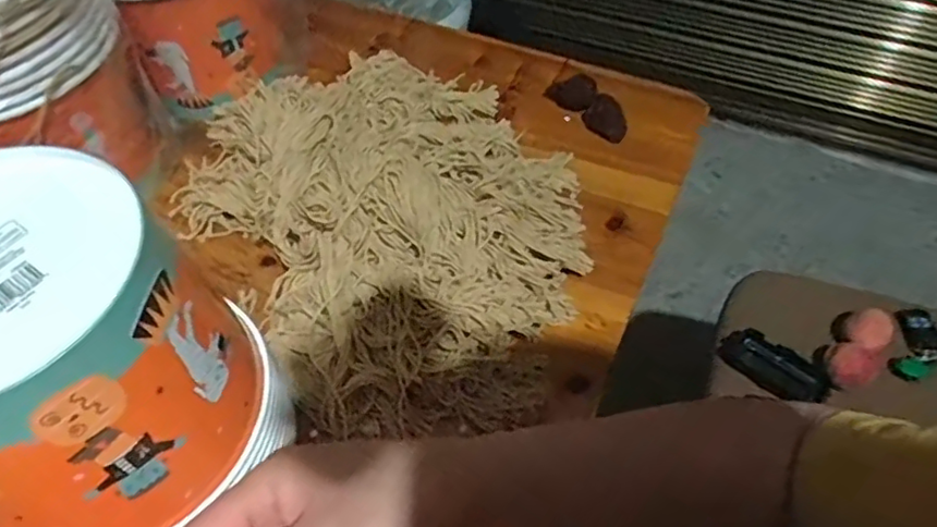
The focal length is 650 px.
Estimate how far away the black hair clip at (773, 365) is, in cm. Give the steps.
Endpoints: (722, 338), (826, 398)
Actual size ≈ 14.2 cm
Size in pixels = √((826 − 722)² + (398 − 338)²) = 120 px
Depth = focal length × actual size ÷ size in pixels = 650 × 14.2 ÷ 120 = 76.9 cm
